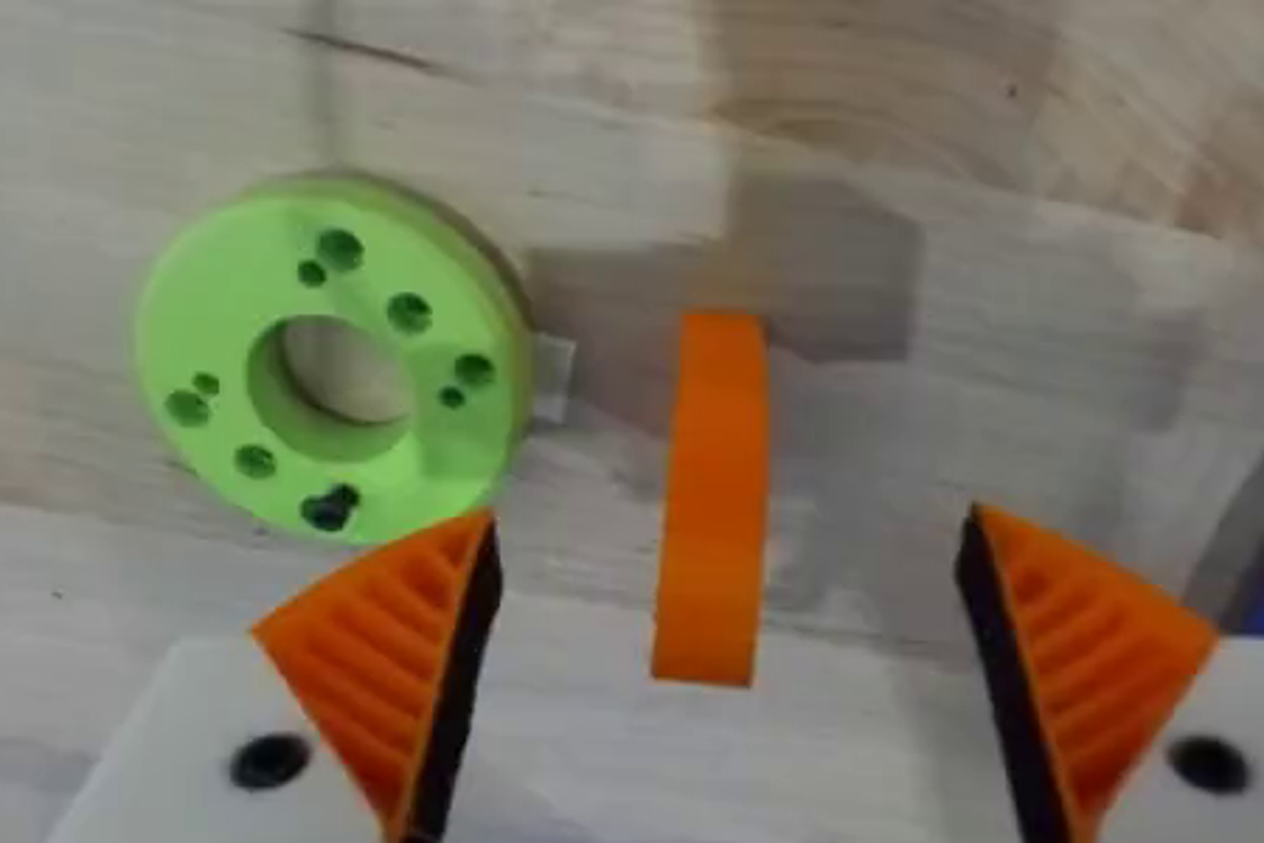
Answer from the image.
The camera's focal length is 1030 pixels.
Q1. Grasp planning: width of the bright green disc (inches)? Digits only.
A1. 3.4

